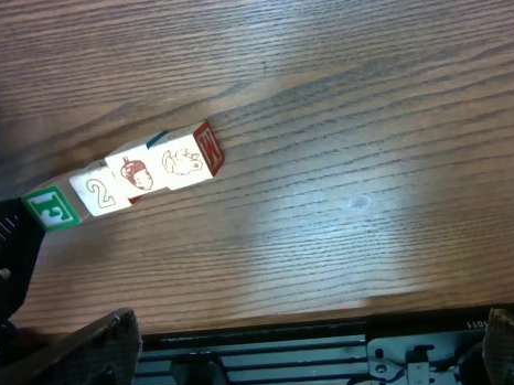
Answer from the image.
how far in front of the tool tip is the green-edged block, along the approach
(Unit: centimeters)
13.2 centimeters
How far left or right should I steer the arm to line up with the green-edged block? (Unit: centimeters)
17.0 centimeters left
